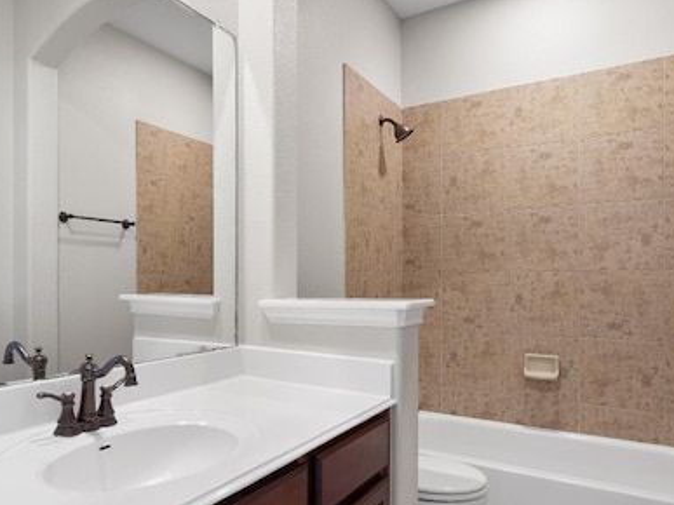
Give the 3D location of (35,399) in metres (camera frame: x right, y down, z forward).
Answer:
(-0.67, 0.33, 1.00)

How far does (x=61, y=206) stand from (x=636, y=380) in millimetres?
2697

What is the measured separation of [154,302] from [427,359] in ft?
6.59

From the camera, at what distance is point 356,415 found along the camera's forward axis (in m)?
1.26

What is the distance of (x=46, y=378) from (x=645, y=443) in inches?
106

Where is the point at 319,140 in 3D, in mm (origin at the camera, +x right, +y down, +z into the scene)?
(-93, -489, 2243)

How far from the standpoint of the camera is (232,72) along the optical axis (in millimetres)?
1770

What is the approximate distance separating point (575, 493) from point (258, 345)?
1457mm

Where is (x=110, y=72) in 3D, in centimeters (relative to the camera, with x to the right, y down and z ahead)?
(-63, -50, 132)

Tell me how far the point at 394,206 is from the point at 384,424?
5.88 ft

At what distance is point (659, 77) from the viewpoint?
2.72 meters

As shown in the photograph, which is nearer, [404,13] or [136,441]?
[136,441]

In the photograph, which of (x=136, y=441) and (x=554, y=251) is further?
(x=554, y=251)

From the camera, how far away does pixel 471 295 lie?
9.84ft

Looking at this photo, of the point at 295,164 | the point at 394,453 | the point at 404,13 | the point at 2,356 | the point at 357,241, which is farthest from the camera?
the point at 404,13

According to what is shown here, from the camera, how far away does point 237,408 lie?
1.27 m

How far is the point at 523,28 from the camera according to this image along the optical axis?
297 centimetres

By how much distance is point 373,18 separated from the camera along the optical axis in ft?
9.39

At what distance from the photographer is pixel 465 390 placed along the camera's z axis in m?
2.96

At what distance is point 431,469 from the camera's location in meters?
2.18

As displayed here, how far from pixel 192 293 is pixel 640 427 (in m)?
2.30

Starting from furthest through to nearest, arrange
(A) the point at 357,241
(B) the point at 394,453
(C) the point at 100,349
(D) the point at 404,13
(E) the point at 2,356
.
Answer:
(D) the point at 404,13, (A) the point at 357,241, (B) the point at 394,453, (C) the point at 100,349, (E) the point at 2,356

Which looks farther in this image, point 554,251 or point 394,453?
point 554,251
